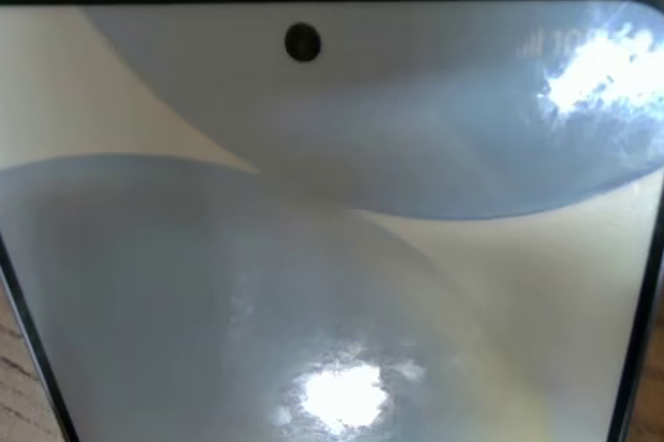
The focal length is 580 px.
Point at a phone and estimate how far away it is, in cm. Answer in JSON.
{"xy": [326, 187], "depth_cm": 6.5}
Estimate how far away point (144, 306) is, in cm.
7.2
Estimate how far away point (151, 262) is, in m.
0.070
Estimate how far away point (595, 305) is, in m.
0.072
